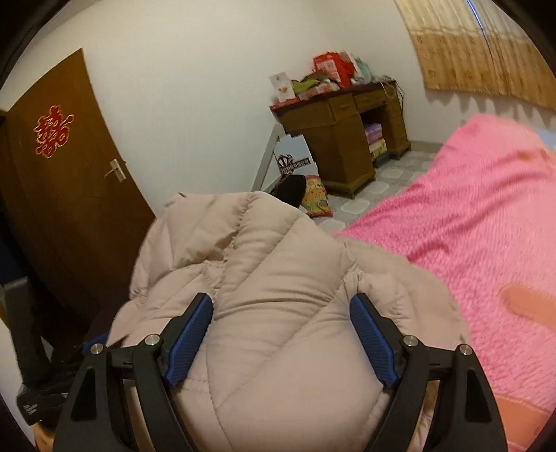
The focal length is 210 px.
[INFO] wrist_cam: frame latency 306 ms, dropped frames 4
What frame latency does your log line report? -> The log line reports a frame latency of 306 ms.
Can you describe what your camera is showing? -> A crumpled beige cloth fills the foreground in front of black gripper fingers with blue inner pads, in a room with a pink-covered bed, a wooden desk and a brown door.
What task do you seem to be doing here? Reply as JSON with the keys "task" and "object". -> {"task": "holding or handling a piece of fabric", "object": "crumpled beige cloth"}
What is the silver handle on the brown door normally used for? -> It is used to open and close the door.
How much further from the lens than the spot at (460, 257) is the spot at (294, 58) in m? Reply in plain English. -> 1.20 m behind.
What's the 3D distance the wooden desk located at (348, 139) to the tiled floor located at (346, 207) in m? Reply in plain English. -> 0.46 m
